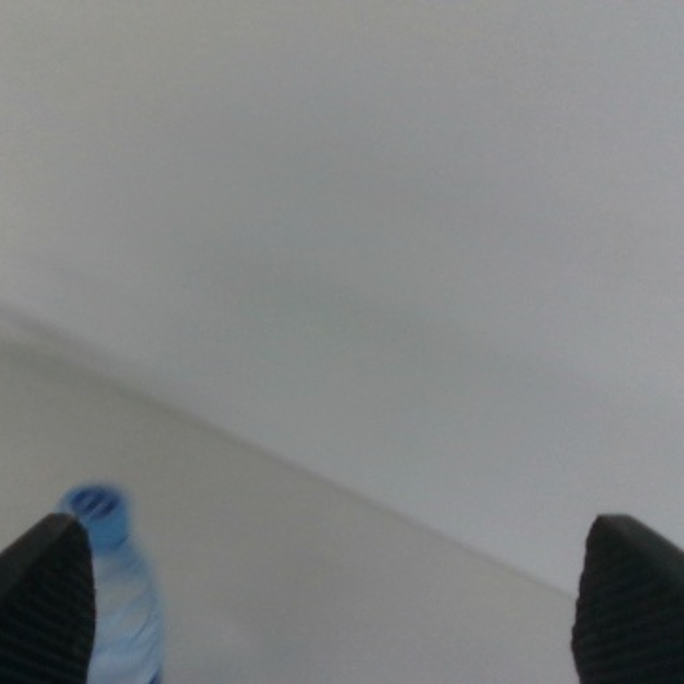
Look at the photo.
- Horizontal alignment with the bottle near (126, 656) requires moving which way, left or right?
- Left.
